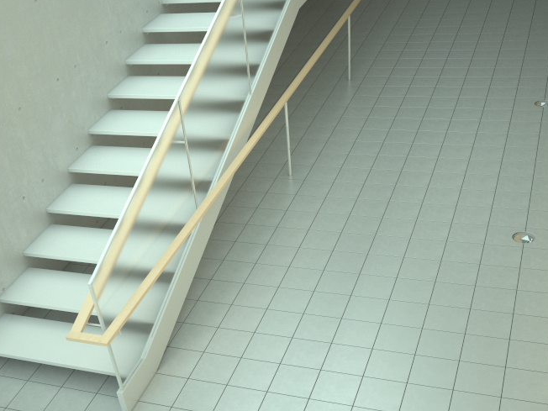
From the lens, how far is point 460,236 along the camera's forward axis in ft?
22.2

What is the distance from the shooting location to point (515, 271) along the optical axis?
6214mm

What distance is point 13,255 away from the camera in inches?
243

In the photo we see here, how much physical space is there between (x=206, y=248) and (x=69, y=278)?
1.42 m

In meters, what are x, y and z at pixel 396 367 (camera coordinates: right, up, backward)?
(0.92, -1.19, -5.28)

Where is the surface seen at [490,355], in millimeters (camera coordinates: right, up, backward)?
(1609, -1108, -5317)

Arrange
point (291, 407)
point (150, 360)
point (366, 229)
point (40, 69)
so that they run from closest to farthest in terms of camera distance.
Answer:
1. point (291, 407)
2. point (150, 360)
3. point (40, 69)
4. point (366, 229)

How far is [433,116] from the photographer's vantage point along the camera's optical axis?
9072 millimetres

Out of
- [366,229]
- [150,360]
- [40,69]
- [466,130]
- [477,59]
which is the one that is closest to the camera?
[150,360]

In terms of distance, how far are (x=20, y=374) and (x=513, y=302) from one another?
4.03 meters

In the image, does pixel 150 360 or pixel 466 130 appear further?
pixel 466 130

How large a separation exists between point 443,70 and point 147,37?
4.08 meters

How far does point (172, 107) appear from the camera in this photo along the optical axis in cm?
556

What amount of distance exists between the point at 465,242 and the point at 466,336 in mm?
1339

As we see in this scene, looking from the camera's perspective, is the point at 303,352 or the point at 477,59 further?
the point at 477,59

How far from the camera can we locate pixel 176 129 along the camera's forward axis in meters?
5.63

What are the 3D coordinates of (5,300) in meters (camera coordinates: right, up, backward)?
(-2.29, -0.78, -5.95)

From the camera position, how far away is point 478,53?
10.7 metres

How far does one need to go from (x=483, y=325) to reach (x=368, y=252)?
4.56 feet

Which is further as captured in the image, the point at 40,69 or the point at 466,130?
the point at 466,130

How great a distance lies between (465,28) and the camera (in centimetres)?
1161

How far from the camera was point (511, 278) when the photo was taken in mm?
6137

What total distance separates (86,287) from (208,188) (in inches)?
52.5
